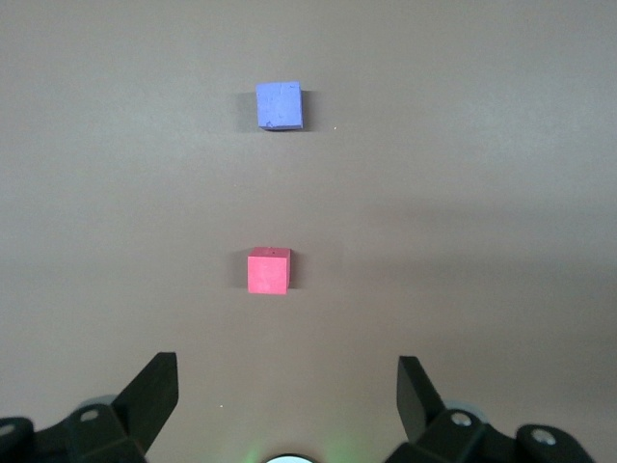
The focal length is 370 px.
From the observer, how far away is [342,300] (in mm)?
636

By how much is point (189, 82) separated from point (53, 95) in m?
0.217

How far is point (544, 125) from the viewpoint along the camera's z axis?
573 millimetres

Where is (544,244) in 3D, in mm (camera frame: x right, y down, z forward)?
(382, 15, 609)

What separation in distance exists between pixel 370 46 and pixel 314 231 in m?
0.294

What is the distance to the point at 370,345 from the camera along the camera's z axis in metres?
0.651

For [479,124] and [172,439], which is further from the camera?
[172,439]

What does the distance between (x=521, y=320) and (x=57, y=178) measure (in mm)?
810

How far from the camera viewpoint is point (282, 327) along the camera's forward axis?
0.648 meters

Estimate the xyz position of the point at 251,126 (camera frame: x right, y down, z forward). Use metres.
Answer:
(-0.094, -0.170, 0.582)

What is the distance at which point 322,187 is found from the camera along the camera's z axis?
599mm

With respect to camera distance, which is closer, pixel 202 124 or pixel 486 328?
pixel 202 124

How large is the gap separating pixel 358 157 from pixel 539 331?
1.420 feet

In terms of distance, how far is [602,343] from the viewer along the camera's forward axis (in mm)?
641

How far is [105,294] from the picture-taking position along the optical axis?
643 mm

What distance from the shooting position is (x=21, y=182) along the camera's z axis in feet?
1.991

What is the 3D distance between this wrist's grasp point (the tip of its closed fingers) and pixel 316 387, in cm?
54.7

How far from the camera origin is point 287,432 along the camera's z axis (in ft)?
2.261

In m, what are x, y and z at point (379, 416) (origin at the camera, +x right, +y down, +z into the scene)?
(0.124, 0.329, 0.678)

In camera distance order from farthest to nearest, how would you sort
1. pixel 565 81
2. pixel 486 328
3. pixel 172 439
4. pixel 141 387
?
1. pixel 172 439
2. pixel 486 328
3. pixel 565 81
4. pixel 141 387

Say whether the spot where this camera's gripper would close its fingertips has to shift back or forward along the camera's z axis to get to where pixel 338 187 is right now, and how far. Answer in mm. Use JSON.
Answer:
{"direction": "forward", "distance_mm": 434}

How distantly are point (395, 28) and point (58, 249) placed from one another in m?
0.650

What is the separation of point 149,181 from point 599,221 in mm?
730

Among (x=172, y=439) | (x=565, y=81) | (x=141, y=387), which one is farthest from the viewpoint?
(x=172, y=439)

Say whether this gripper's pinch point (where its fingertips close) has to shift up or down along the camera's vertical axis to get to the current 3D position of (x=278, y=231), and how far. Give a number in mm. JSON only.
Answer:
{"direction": "up", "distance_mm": 68}

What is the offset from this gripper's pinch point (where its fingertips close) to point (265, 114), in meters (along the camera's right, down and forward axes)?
(-0.054, -0.232, 0.358)
